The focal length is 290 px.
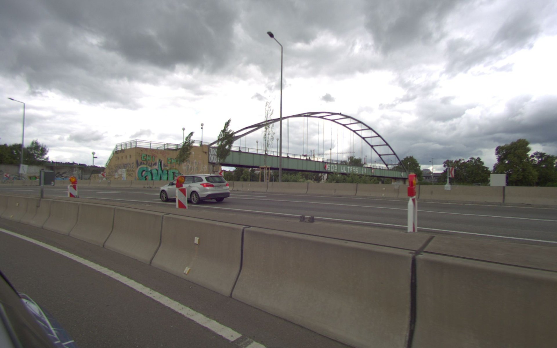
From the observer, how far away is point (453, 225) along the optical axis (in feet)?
25.8

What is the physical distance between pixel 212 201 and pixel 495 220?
10.5 metres

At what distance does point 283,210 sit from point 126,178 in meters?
29.7

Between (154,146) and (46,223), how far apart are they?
93.3ft

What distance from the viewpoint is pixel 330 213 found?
1055 centimetres

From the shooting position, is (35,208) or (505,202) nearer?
(35,208)

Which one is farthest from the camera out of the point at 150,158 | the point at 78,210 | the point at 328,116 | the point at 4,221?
the point at 328,116

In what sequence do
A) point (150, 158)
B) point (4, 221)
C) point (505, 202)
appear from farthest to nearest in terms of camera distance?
point (150, 158)
point (505, 202)
point (4, 221)

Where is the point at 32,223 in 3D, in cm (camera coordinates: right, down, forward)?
(-745, 152, 892)

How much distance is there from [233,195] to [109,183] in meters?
25.6

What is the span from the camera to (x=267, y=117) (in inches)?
964

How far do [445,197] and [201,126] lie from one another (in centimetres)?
3319

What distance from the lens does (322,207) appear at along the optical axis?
12621mm

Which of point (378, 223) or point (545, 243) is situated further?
point (378, 223)

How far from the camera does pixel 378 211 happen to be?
11.0 meters

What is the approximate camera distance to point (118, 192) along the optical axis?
85.1 feet

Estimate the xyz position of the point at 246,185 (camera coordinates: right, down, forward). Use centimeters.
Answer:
(-138, 57, 1419)

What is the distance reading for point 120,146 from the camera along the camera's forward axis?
1463 inches

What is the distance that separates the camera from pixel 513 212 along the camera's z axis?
33.5 feet

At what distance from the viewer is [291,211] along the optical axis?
11437 millimetres

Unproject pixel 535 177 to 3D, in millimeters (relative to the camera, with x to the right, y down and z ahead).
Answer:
(67556, 1257, 74980)

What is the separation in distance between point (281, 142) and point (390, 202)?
1018 centimetres

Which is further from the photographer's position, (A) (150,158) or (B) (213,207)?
(A) (150,158)
